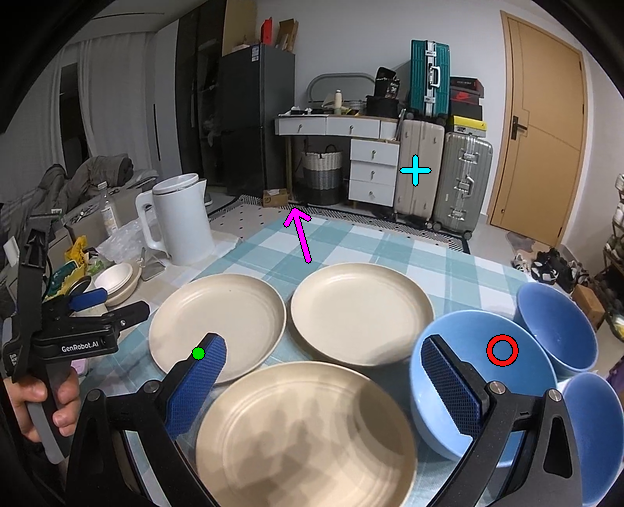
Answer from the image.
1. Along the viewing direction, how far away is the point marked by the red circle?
About 21 centimetres.
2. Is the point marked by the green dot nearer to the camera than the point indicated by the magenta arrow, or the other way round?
The point marked by the green dot.
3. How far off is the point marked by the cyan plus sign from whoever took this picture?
About 159 centimetres.
